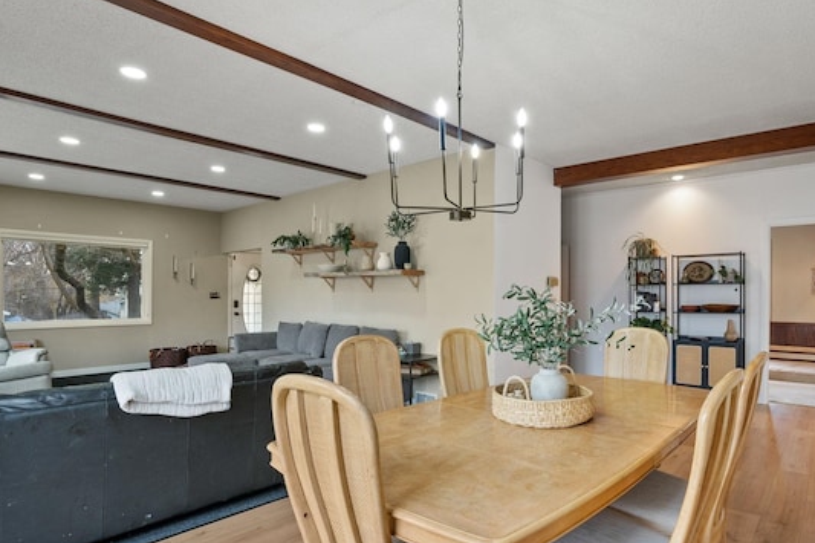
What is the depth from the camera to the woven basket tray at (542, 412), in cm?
189.1
